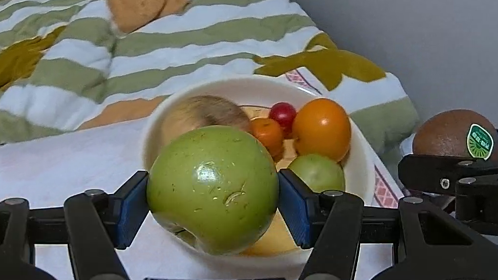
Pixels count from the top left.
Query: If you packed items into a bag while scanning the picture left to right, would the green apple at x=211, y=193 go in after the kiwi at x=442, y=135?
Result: no
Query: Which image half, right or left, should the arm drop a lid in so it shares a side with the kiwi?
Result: right
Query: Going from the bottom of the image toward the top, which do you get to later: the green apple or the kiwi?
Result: the kiwi
